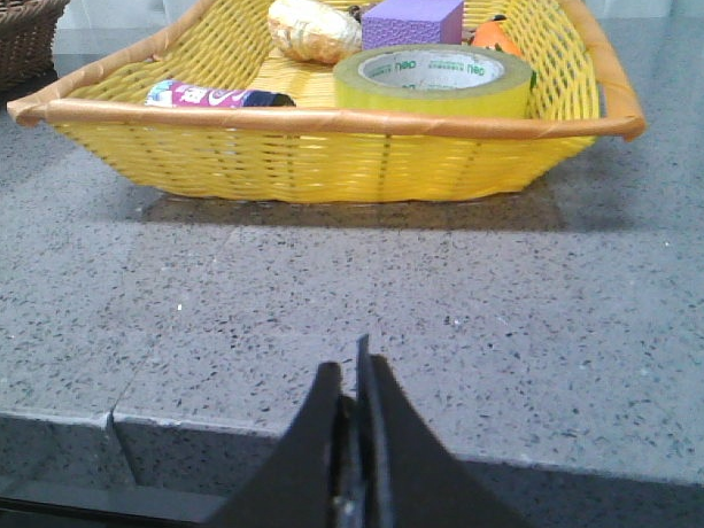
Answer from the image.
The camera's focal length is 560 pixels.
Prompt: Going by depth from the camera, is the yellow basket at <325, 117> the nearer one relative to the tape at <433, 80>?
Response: yep

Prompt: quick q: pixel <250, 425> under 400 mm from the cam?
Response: yep

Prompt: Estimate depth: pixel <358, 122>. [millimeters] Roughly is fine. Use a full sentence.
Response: The camera's distance to pixel <358, 122> comes out to 248 mm.

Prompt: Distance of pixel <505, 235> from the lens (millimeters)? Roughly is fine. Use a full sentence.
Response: From the lens, pixel <505, 235> is about 279 mm away.

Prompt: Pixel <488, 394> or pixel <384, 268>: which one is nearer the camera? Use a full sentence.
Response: Of pixel <384, 268> and pixel <488, 394>, the one nearer the lens is pixel <488, 394>.

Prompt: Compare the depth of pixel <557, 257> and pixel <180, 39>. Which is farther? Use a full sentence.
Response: For pixel <557, 257> versus pixel <180, 39>, the deeper object is pixel <180, 39>.

